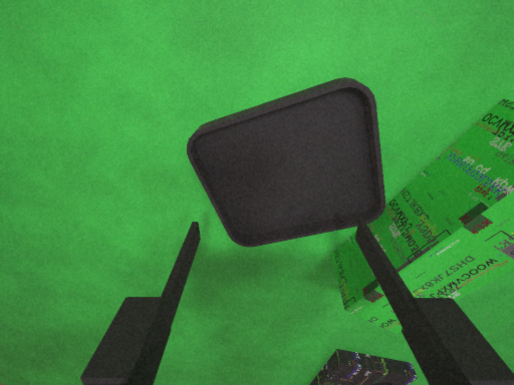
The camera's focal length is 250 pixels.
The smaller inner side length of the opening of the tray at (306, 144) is 3.8 in.
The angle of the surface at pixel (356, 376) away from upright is 90 deg.
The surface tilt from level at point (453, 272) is 0 deg.
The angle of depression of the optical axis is 57 deg.
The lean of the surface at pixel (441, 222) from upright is 0 deg.
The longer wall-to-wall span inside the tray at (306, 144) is 4.4 in.
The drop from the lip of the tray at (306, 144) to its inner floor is 0.4 in.
